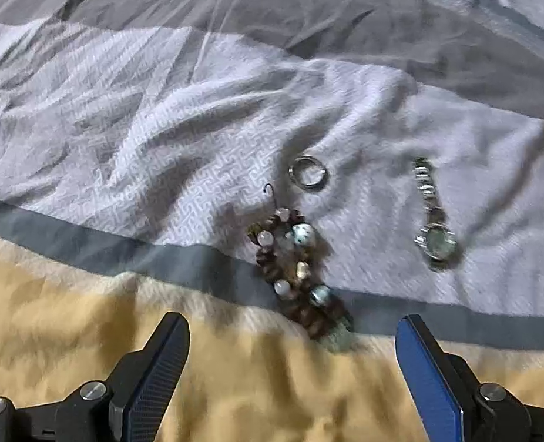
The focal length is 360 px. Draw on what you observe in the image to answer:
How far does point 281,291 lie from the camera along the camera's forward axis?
0.592 ft

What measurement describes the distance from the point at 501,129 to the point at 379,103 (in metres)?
0.112

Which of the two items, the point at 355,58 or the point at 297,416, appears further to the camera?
the point at 355,58

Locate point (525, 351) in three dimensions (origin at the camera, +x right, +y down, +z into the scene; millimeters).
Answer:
(159, 83, 178)

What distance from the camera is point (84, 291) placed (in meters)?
0.173

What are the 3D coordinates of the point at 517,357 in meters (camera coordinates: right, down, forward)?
(0.151, 0.085, 0.176)

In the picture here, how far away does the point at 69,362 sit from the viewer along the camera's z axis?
0.158m

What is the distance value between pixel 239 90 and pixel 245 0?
0.414ft

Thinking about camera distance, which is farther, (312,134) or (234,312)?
(312,134)

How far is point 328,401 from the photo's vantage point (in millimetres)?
160

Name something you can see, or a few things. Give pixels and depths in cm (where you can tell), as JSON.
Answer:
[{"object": "bed cover", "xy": [226, 89], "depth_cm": 23.7}, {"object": "silver wristwatch", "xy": [435, 215], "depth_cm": 21.3}, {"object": "small silver ring", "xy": [311, 174]}]

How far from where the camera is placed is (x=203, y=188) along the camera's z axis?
8.00 inches

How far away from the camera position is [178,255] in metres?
0.184

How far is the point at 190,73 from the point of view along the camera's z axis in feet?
0.802

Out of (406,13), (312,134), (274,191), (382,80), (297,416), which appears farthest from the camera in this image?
(406,13)

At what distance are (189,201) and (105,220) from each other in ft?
0.164

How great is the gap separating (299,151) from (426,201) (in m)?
0.087

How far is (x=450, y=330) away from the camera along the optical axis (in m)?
0.183
